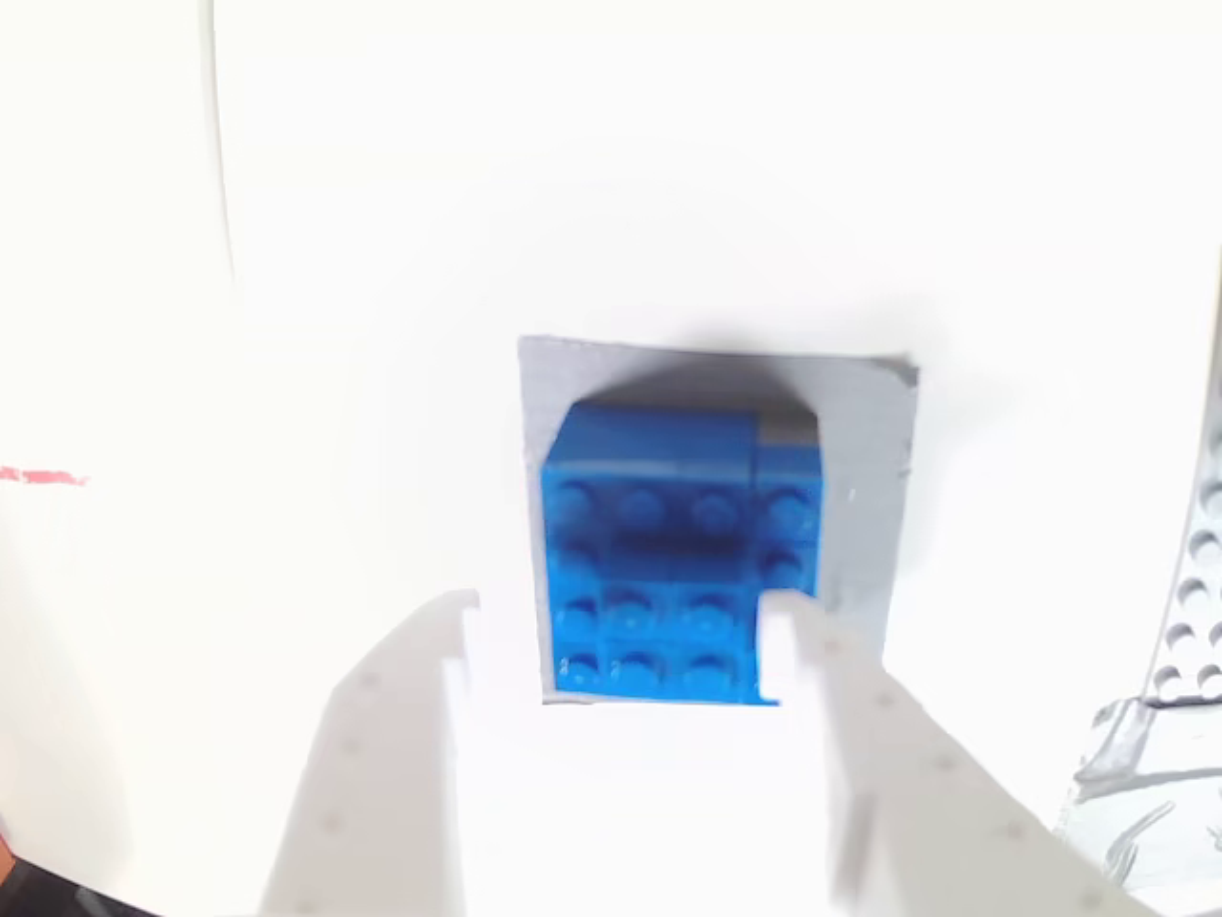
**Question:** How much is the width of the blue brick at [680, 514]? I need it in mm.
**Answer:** ~35 mm.

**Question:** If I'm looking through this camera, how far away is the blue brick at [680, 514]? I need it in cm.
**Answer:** ~13.0 cm.

